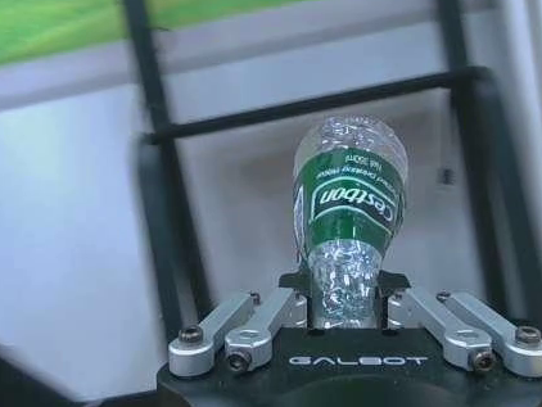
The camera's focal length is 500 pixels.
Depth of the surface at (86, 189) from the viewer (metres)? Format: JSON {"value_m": 1.049}
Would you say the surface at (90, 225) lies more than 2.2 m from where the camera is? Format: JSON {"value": false}
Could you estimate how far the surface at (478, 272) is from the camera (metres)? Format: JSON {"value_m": 0.994}
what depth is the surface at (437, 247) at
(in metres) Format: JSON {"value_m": 0.995}
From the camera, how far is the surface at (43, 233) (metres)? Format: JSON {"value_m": 1.077}
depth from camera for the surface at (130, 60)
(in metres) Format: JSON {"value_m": 0.988}
